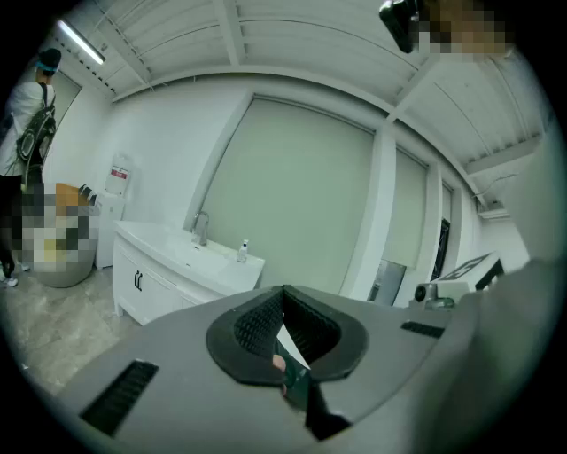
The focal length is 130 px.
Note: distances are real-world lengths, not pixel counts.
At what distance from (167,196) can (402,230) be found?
2.463m

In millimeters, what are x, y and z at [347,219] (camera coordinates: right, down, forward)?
(625, -55, 1203)

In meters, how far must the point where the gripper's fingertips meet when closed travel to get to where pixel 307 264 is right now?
1.123

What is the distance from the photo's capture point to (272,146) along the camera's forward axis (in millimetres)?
1218

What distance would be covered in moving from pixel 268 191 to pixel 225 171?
18.71 inches

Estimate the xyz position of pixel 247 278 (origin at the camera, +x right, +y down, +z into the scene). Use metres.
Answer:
(-0.180, 0.278, 0.651)

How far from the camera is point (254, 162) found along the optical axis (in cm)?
120.1

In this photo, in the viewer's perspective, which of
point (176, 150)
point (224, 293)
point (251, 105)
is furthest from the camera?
point (251, 105)

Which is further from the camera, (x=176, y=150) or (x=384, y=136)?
(x=384, y=136)

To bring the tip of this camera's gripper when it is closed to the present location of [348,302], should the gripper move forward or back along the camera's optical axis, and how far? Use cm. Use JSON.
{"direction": "back", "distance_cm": 3.8}

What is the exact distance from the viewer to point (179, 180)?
3.279 ft

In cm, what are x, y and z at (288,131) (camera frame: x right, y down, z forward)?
(6.3, -98.3, 123.5)

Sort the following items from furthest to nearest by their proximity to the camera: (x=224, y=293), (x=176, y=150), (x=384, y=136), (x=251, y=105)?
(x=251, y=105) > (x=384, y=136) > (x=176, y=150) > (x=224, y=293)

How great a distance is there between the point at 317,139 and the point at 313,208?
0.758 metres

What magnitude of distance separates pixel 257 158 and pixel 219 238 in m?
0.838

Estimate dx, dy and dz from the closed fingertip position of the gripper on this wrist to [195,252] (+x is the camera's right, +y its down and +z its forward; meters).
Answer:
(-0.629, 0.140, 0.737)

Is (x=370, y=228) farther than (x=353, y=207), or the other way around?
(x=353, y=207)

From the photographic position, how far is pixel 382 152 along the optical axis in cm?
110.3

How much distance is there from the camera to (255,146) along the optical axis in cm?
121.2

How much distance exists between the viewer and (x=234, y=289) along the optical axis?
490 mm

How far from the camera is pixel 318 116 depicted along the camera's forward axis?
1265 mm

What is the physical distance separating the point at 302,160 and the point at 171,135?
143.5 cm

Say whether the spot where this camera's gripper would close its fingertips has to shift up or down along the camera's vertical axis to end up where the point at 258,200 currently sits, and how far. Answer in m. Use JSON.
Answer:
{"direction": "up", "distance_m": 0.274}

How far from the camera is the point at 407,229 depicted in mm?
1236

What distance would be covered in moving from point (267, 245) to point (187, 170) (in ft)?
3.262

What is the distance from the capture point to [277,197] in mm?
1189

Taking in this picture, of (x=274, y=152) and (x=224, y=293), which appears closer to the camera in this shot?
(x=224, y=293)
